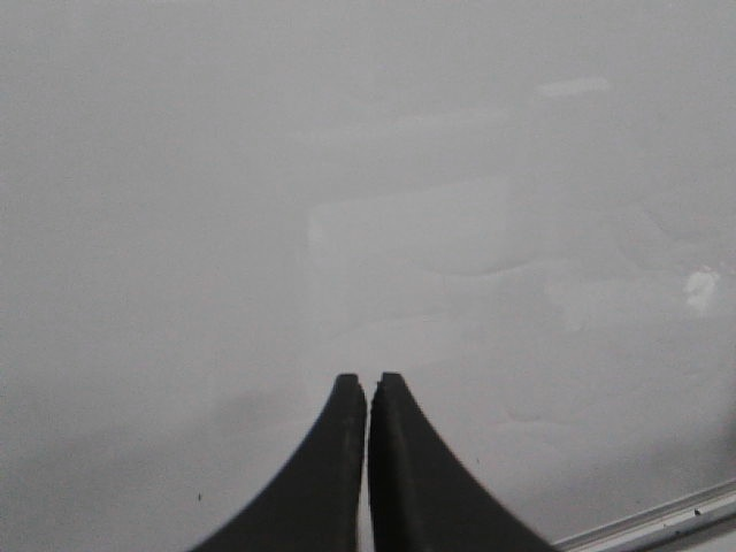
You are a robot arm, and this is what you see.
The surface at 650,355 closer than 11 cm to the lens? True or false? False.
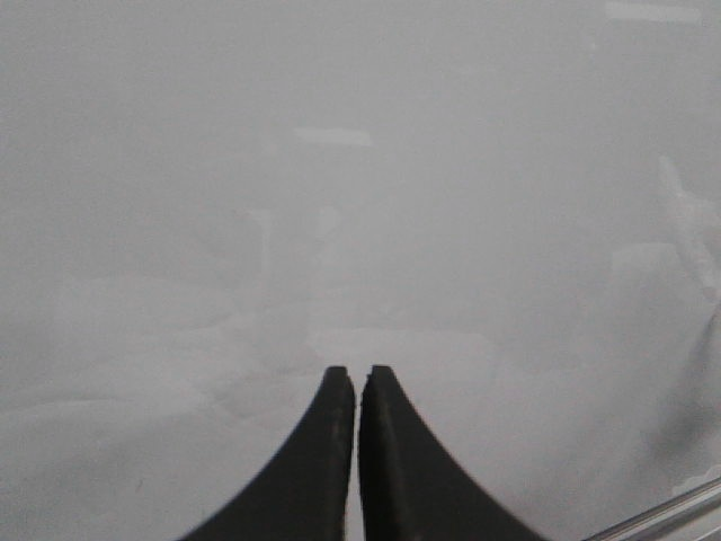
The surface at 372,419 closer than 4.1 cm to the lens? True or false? False.
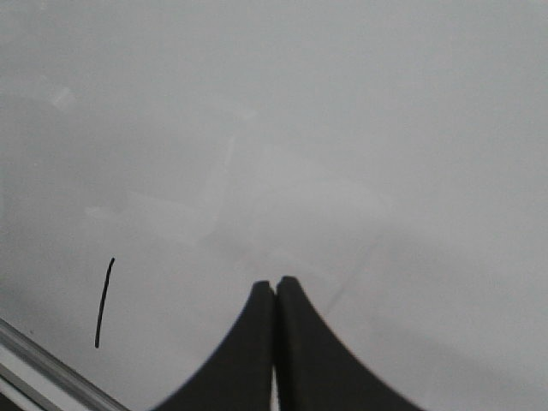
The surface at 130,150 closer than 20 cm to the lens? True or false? False.
